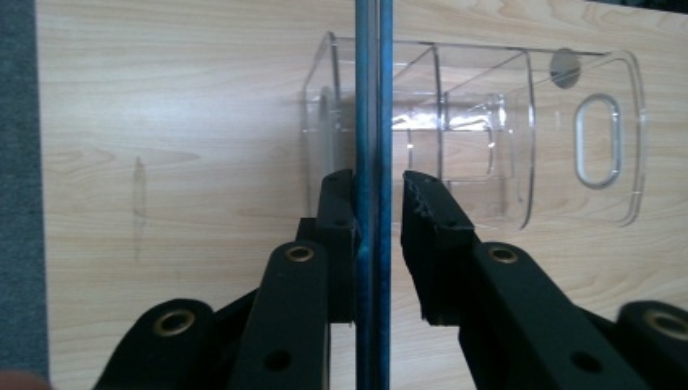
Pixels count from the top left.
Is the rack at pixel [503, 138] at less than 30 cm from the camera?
no

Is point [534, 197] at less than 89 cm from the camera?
yes

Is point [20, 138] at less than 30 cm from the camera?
no

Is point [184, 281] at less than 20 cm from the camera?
no

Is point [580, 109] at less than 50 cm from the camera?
yes

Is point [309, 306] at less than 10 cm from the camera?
yes

